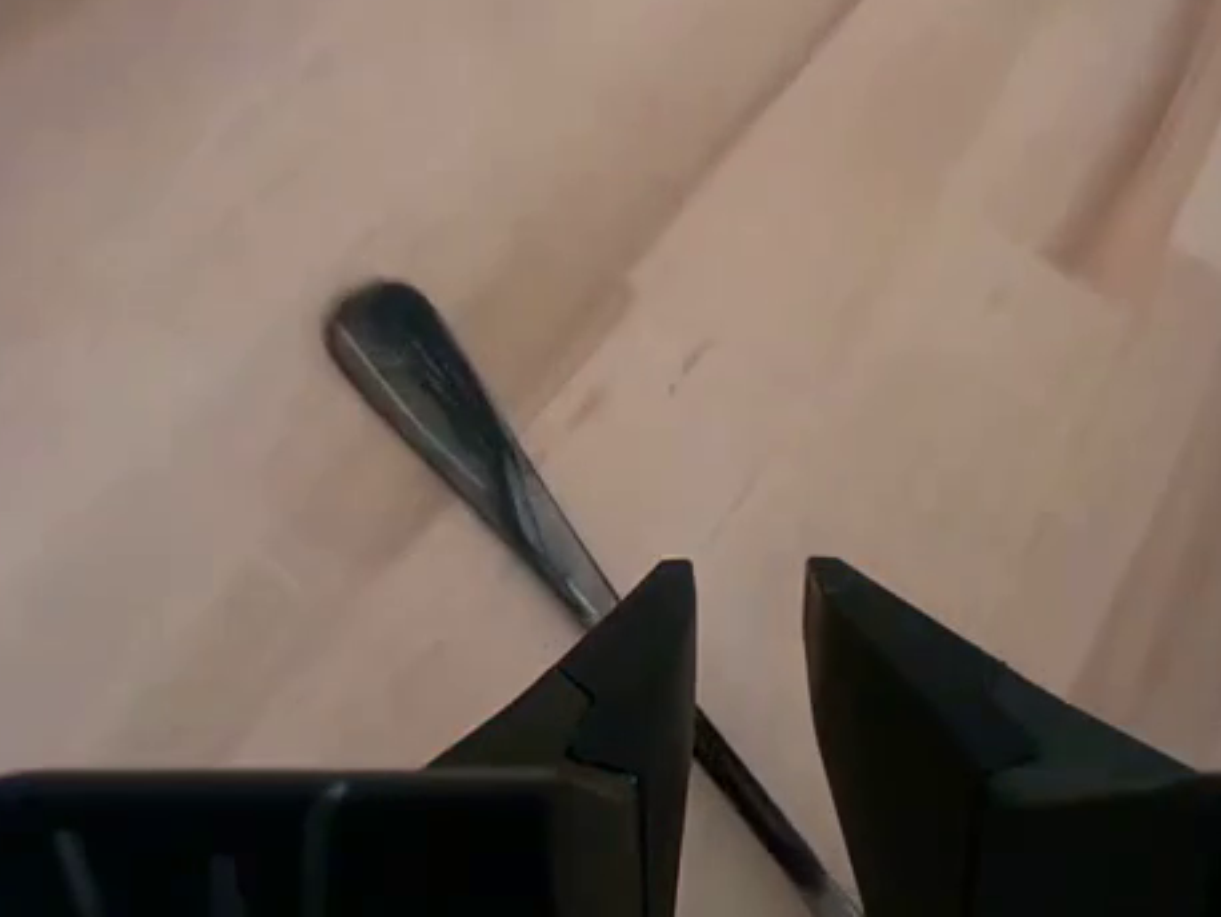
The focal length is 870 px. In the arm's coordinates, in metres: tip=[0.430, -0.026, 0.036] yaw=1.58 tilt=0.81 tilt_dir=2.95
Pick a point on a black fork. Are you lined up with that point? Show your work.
Black fork: pixel (457, 438)
Where the gripper would land if lowered vertically: (688, 651)
Offset right in the image ≈ -0.042 m
Offset up in the image ≈ 0.035 m
Image right, in the arm's axes = (cos(yaw), sin(yaw)) = (cos(1.58), sin(1.58)) = (-0.009, 1.000)
Image up, in the arm's axes = (-sin(yaw), cos(yaw)) = (-1.000, -0.009)
Move = offset right * image right + offset up * image up = -0.042 * (-0.009, 1.000) + 0.035 * (-1.000, -0.009) = (-0.035, -0.042) m
New position = tip + move = (0.430, -0.026) + (-0.035, -0.042) = (0.395, -0.068) m
Distance to move = sqrt((-0.035)^2 + (-0.042)^2) = 0.055 m
Lined up (within 0.02 m)? 0.055 >= 0.02, so no
